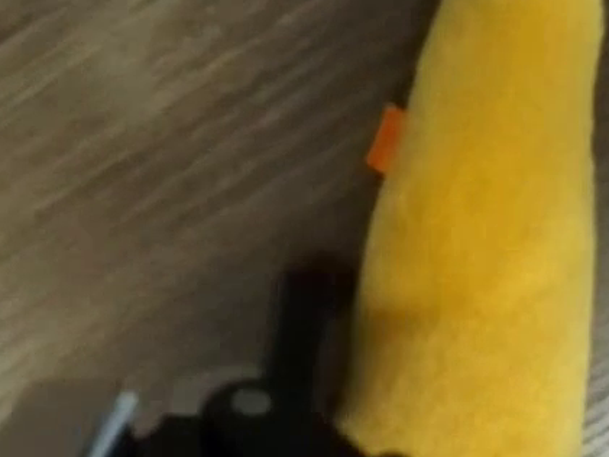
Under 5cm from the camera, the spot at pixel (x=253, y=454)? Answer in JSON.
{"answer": false}
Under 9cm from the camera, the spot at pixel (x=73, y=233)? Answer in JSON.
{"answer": false}
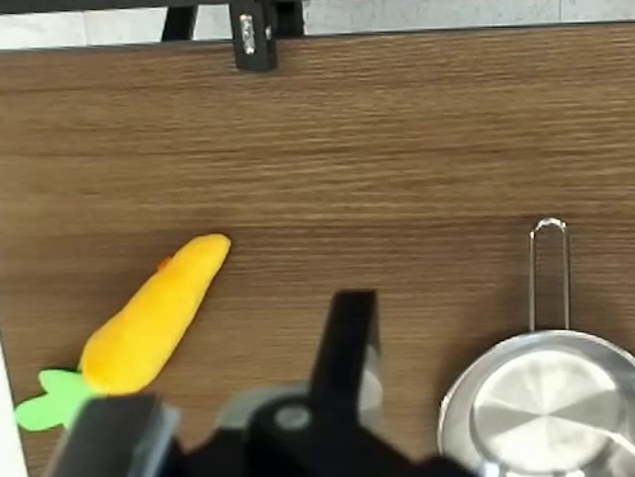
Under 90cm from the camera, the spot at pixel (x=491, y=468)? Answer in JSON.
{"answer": true}
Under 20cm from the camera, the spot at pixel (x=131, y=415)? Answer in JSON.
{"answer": true}
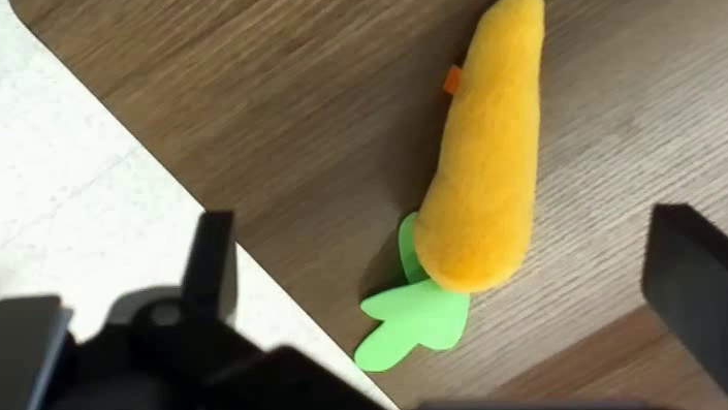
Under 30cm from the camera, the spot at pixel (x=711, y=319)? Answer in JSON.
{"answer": true}
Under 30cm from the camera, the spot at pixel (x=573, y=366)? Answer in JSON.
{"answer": false}
